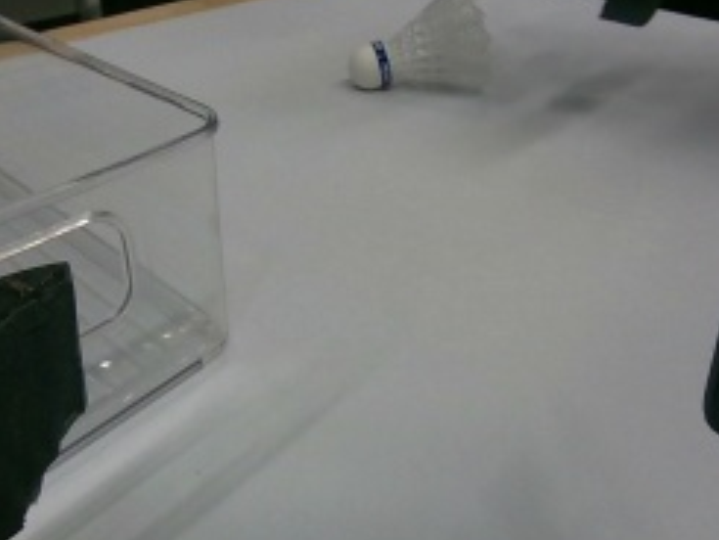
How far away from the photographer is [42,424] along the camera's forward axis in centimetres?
7.6

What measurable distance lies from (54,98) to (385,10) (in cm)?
37.3

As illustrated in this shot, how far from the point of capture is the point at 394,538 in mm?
156

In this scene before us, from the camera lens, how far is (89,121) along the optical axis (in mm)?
201

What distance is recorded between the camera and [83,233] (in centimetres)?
15.1

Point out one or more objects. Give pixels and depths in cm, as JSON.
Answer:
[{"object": "shuttlecock", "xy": [424, 48], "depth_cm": 38.7}]

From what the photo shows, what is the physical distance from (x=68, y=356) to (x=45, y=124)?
0.173 m

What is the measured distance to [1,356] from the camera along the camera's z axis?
0.223ft

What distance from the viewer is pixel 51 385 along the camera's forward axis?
0.078 m

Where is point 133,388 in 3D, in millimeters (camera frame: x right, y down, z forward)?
(-63, 33, 175)

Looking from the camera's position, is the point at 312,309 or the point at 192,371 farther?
the point at 312,309

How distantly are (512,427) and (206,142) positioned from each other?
11.6cm

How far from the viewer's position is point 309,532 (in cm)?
15.6

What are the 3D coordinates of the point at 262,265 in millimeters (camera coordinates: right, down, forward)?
(-37, -2, 241)

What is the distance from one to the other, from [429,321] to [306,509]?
83 mm

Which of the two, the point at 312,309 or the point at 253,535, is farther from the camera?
the point at 312,309

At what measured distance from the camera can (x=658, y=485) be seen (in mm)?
174
